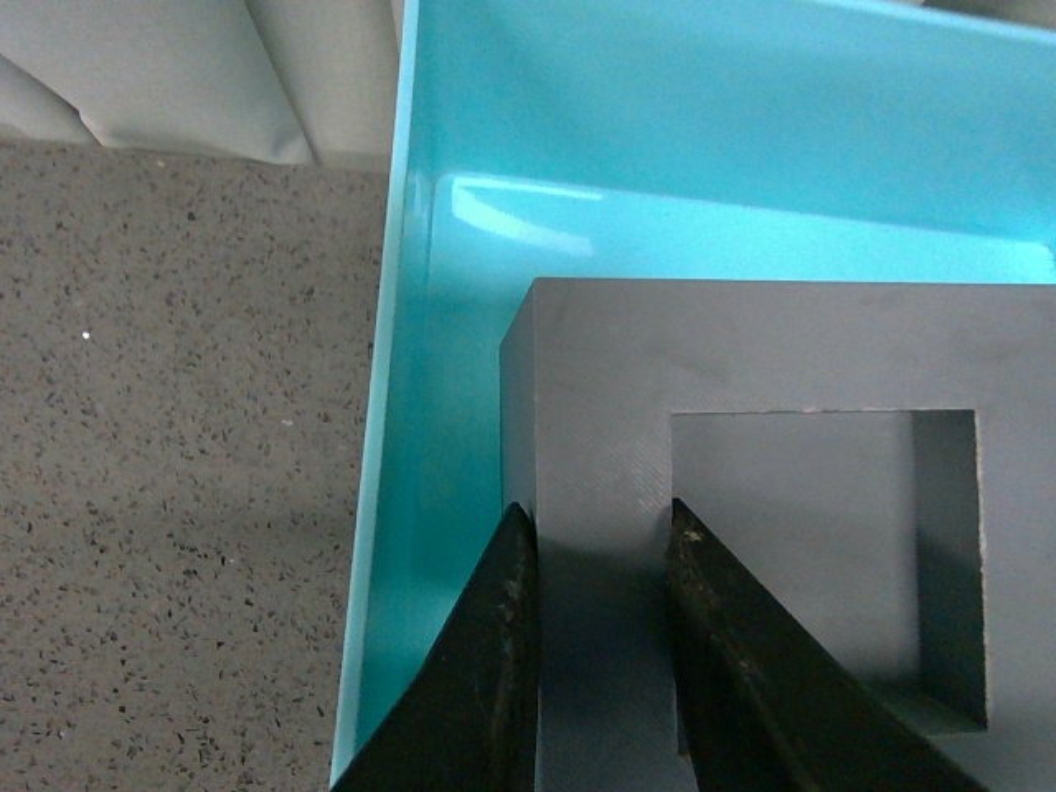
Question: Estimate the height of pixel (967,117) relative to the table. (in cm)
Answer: Approximately 7.3 cm

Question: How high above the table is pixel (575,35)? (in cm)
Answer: Approximately 8.3 cm

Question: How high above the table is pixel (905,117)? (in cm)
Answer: Approximately 6.9 cm

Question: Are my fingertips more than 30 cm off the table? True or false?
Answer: False

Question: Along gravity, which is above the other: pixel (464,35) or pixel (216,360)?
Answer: Pixel (464,35)

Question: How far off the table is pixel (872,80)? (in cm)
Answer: Approximately 8.3 cm

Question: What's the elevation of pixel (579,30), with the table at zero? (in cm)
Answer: Approximately 8.4 cm

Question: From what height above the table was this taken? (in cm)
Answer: Approximately 24.1 cm

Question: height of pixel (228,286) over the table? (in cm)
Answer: Approximately 0.0 cm

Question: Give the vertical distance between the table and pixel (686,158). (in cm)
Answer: Approximately 3.2 cm

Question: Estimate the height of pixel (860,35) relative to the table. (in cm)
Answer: Approximately 9.8 cm

